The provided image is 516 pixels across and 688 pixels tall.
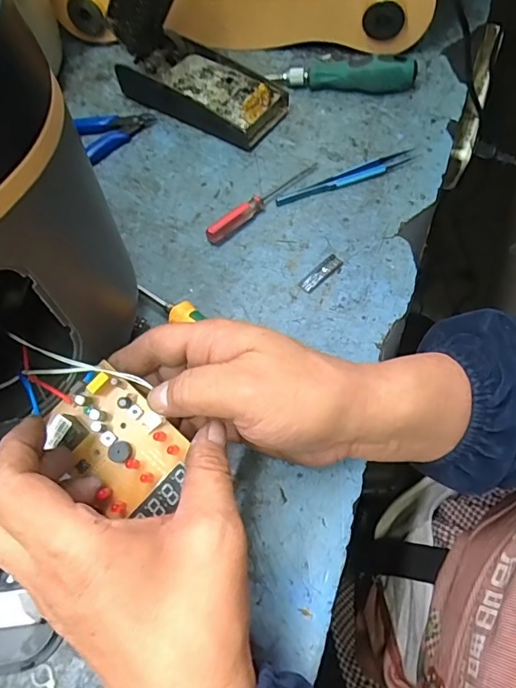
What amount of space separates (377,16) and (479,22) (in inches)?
5.41

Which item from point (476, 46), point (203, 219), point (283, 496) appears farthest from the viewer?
point (476, 46)

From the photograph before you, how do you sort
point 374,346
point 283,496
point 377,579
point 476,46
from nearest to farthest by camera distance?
1. point 283,496
2. point 374,346
3. point 377,579
4. point 476,46

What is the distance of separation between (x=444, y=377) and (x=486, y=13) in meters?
0.49

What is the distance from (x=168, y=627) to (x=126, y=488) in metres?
0.10

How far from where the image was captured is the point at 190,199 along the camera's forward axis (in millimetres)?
432

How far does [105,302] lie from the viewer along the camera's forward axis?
32.0cm

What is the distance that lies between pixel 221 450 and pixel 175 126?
352 millimetres

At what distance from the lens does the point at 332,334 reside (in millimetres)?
360

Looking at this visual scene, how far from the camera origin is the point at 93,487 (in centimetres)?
26.6

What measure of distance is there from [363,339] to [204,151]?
240 millimetres

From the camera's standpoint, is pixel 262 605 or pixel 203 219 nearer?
pixel 262 605

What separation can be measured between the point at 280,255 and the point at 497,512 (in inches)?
10.38

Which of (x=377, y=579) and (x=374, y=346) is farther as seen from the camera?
(x=377, y=579)

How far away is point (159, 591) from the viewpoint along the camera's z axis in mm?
200

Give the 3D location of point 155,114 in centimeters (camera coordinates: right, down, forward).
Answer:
(-10.1, -22.8, 48.5)

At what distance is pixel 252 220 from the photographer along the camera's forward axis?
41.5cm

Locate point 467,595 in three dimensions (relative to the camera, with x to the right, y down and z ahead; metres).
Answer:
(0.145, 0.174, 0.338)

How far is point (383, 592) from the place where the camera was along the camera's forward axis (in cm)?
47.9

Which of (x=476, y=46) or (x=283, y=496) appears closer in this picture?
(x=283, y=496)

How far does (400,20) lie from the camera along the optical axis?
0.47m

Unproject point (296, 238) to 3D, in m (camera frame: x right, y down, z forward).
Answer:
(0.032, -0.088, 0.405)

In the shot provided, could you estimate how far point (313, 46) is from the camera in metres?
0.52
